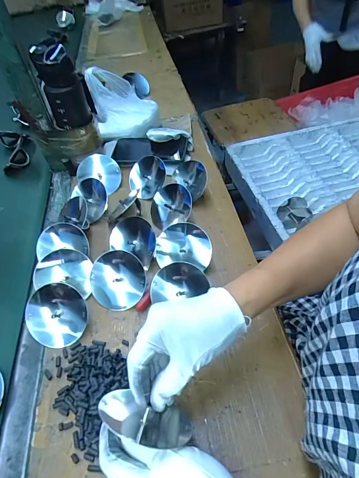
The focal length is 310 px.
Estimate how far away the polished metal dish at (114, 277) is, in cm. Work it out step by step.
Opposite edges: (117, 250), (117, 311)
True span ≈ 8.7 cm
Span in the image = 311 − 250 = 61 px
Depth = focal length × true span ÷ span in the image = 310 × 8.7 ÷ 61 = 44.2 cm
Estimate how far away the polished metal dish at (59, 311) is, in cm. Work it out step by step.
Opposite edges: (55, 282), (55, 348)
True span ≈ 9.1 cm
Span in the image = 348 − 282 = 66 px
Depth = focal length × true span ÷ span in the image = 310 × 9.1 ÷ 66 = 42.7 cm
